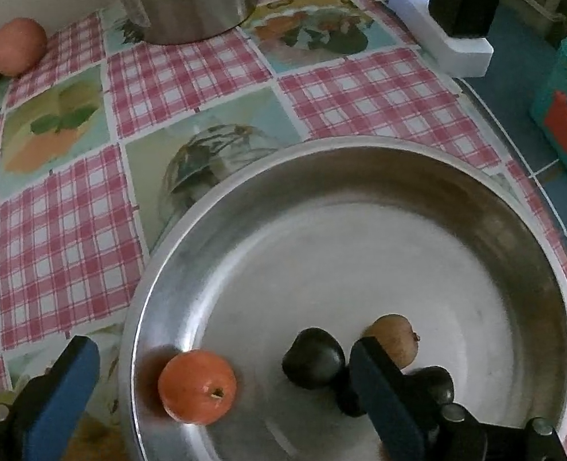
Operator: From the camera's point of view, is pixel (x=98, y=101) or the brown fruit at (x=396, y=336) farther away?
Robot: Farther: pixel (x=98, y=101)
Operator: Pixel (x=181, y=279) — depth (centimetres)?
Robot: It's 16.5 cm away.
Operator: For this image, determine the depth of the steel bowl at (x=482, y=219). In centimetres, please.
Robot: Depth: 17.4 cm.
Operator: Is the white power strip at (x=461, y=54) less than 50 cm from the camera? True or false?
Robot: true
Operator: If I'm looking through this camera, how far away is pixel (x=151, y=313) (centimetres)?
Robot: The camera is 15.2 cm from pixel (x=151, y=313).
